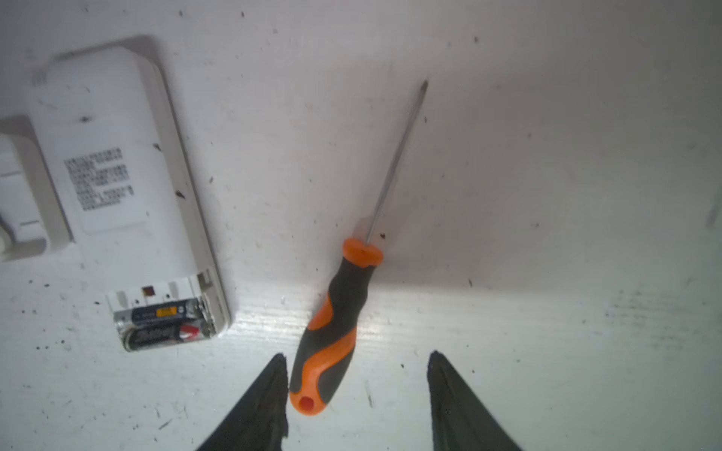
To open up the sideways distance to the white rectangular plastic remote control, should the arm shift left or right as seen by the wrist camera? Right
To set a cup down as far from the white rectangular plastic remote control as possible, which side of the image should it go on, right or left? Right
